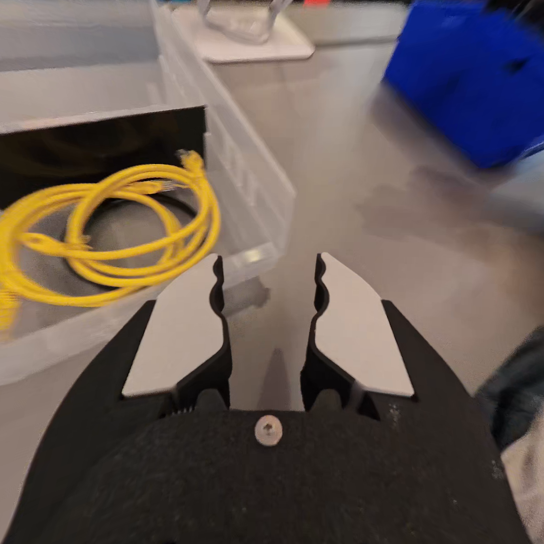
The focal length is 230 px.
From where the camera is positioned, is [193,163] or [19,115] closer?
[193,163]

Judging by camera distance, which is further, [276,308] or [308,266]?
[308,266]

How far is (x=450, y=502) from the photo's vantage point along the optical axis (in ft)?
0.131

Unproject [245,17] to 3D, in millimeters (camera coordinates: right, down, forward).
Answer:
(-50, -489, 438)

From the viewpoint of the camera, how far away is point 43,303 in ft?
0.617

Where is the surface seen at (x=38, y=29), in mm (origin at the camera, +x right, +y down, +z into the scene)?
(-254, -265, 249)

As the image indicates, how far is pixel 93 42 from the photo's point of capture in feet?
0.892

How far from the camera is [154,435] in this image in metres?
0.048

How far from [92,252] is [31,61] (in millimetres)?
283

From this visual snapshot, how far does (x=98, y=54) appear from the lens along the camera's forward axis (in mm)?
282

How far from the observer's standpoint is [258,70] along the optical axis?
38.5 cm

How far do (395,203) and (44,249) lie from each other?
372mm

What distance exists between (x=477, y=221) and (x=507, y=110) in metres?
0.159

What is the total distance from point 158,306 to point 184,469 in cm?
5.7

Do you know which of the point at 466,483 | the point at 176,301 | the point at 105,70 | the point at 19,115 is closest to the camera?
the point at 466,483

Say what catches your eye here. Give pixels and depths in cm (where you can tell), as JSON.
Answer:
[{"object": "black divider", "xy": [100, 150], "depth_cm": 19.2}, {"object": "grey table", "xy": [338, 182], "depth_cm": 30.9}, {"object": "clear bin", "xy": [253, 188]}]

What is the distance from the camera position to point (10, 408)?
16.0 centimetres

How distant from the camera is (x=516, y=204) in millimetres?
356
